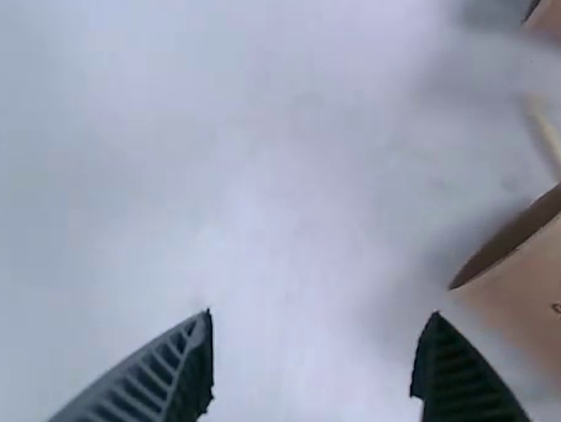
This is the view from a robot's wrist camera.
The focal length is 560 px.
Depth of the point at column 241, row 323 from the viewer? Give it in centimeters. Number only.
25.4
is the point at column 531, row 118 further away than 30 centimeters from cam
no
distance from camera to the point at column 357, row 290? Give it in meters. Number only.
0.247
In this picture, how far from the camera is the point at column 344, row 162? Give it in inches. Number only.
9.9
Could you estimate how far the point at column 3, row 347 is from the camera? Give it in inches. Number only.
10.6
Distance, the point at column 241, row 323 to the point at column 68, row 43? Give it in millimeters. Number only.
161
